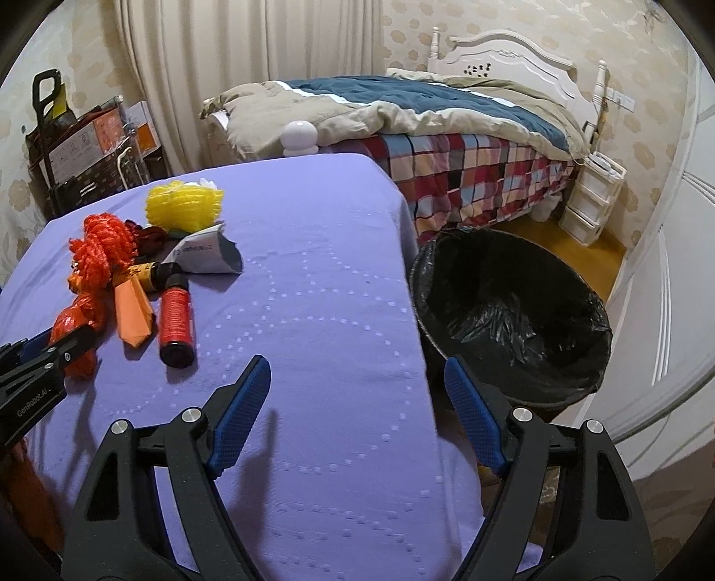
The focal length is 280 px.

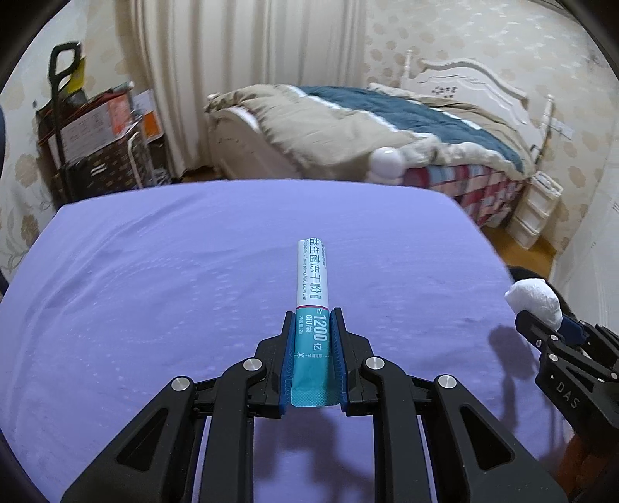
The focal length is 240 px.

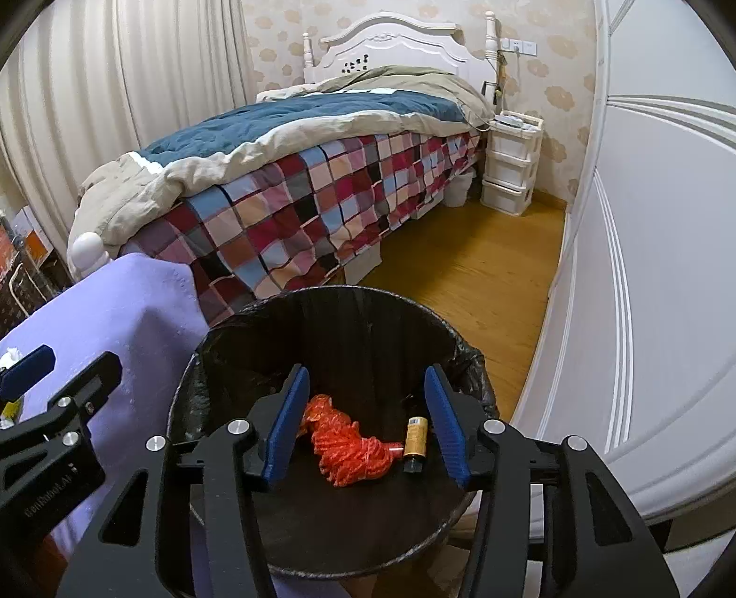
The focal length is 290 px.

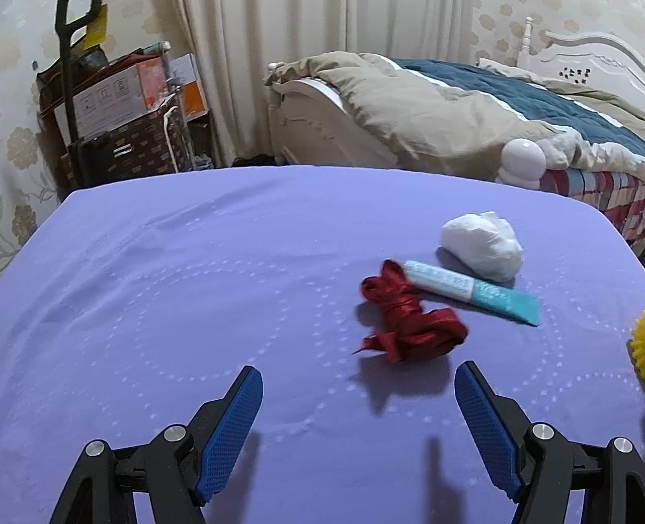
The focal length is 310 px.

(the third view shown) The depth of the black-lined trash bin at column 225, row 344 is 266 millimetres.
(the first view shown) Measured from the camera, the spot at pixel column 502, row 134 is 671 millimetres away.
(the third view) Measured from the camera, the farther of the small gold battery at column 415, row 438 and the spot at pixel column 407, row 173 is the spot at pixel column 407, row 173.
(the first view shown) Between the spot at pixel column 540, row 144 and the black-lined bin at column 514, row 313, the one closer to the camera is the black-lined bin at column 514, row 313.
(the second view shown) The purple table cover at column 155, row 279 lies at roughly 189 millimetres from the camera.
